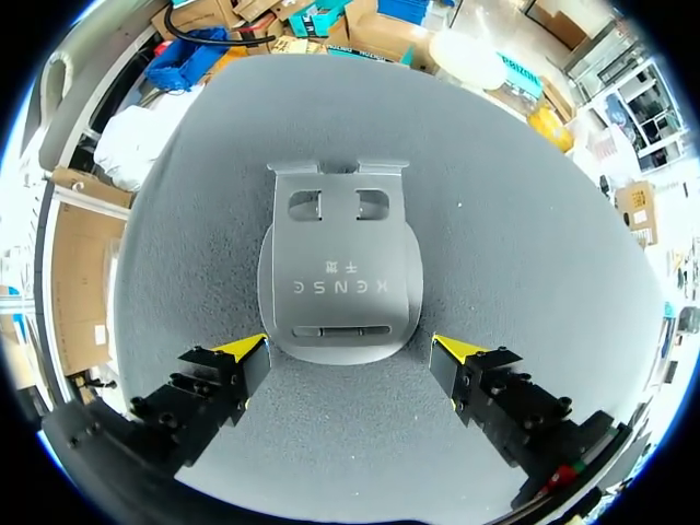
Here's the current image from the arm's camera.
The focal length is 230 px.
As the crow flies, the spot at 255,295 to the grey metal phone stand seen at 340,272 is 0.050 m.
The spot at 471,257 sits 0.116 m from the camera.
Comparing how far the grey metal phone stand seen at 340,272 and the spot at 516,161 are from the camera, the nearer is the grey metal phone stand seen at 340,272.
